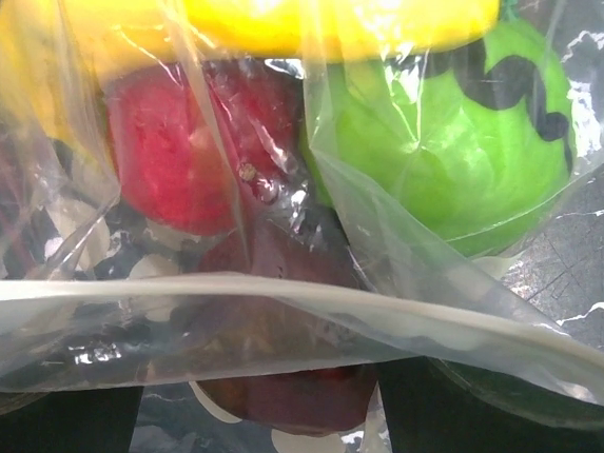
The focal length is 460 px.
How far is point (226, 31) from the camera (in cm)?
10.9
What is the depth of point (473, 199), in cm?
11.7
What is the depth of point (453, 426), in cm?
8.5
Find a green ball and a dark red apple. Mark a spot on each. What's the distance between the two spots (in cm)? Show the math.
Green ball: at (447, 121), depth ≈ 11.1 cm
Dark red apple: at (189, 181), depth ≈ 12.2 cm
Gap across the image ≈ 6.6 cm
Depth gap = 12.2 - 11.1 = 1.1 cm
Distance = √(gap across the image² + depth gap²) = √(6.6² + 1.1²) = 6.7 cm
